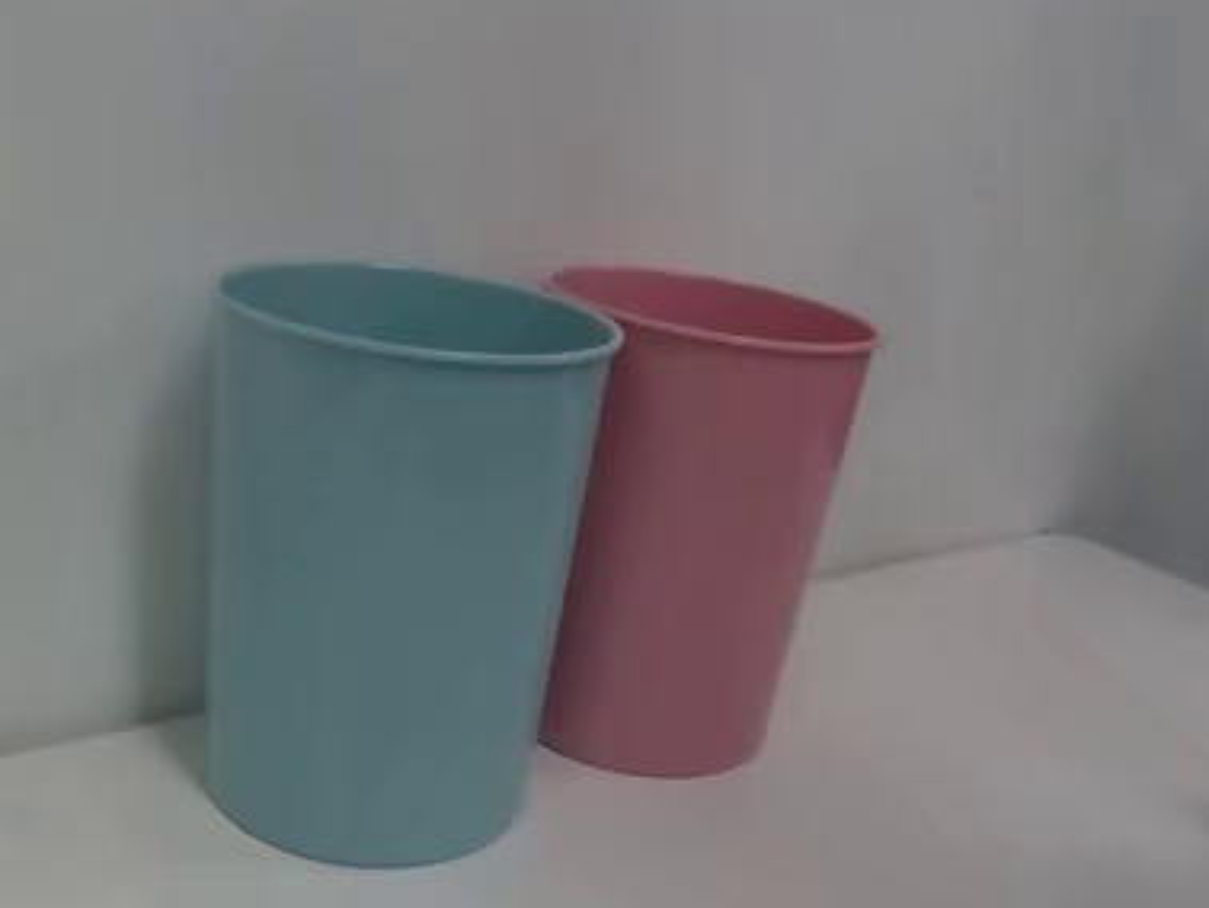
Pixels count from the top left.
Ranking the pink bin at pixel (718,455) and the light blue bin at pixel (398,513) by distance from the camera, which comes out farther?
The pink bin.

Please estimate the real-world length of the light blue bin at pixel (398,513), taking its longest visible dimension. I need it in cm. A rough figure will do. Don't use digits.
Twenty-seven centimetres.

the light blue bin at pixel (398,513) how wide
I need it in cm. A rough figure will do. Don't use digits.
Fourteen centimetres.

